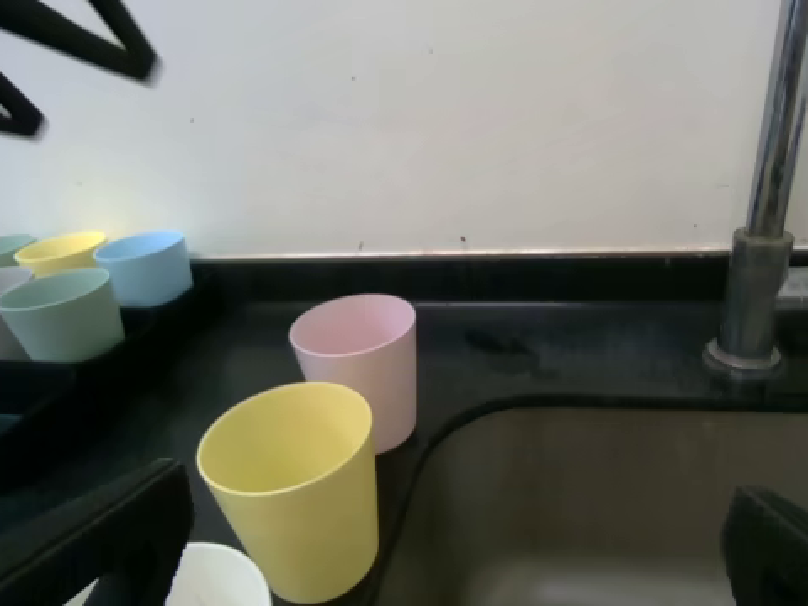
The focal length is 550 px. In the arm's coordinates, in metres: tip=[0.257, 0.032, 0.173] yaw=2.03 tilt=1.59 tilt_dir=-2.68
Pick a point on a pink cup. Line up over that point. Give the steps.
Pink cup: at (357, 364)
Spot straight below the gripper: below the picture
Offset right in the picture ≈ -0.069 m
Offset up in the picture ≈ 0.183 m
Picture right, in the arm's axes = (cos(yaw), sin(yaw)) = (cos(2.03), sin(2.03)) = (-0.443, 0.896)
Picture up, in the arm's axes = (-sin(yaw), cos(yaw)) = (-0.896, -0.443)
Move = offset right · picture right + offset up · picture up = -0.069 · (-0.443, 0.896) + 0.183 · (-0.896, -0.443) = (-0.133, -0.143) m
Goal = tip + move = (0.257, 0.032) + (-0.133, -0.143) = (0.124, -0.111) m
Length of the move = √((-0.133)² + (-0.143)²) = 0.195 m
Already lined up (within 0.02 m)? 0.195 ≥ 0.02, so no
